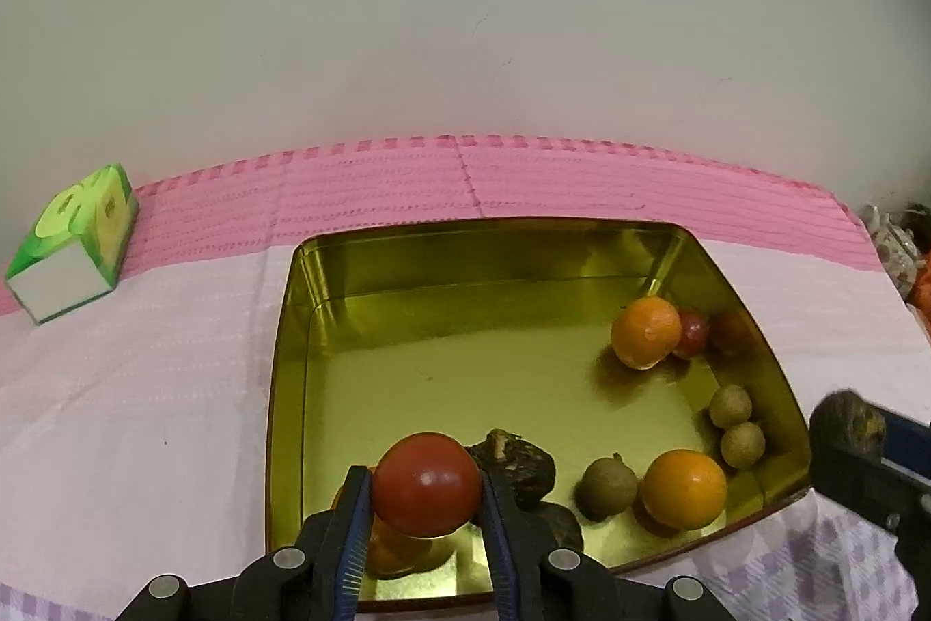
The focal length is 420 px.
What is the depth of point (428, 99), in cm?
33.6
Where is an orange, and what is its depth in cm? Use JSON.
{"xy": [682, 491], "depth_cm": 14.4}
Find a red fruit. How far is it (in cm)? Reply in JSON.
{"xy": [693, 324], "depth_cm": 20.0}
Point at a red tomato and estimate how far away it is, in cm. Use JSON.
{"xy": [427, 485], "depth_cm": 10.7}
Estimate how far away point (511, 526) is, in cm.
9.0
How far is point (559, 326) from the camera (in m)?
0.230
